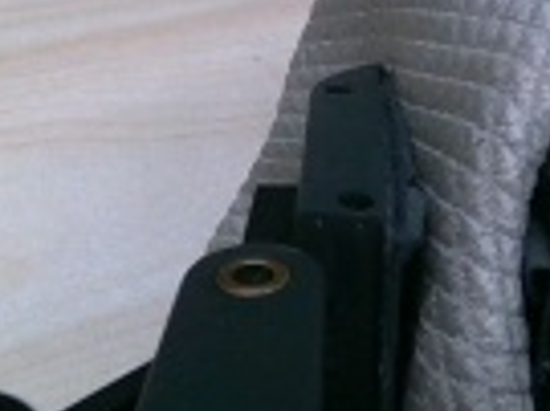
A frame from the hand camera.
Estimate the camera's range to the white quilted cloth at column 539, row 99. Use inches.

3.3

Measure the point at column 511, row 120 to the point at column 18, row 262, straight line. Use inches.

4.9

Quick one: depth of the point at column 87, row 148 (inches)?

7.6

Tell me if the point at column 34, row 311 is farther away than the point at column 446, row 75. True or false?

True

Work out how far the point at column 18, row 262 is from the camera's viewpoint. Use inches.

7.2

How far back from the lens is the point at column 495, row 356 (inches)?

3.2

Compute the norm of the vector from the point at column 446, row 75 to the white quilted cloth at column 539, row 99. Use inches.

0.5

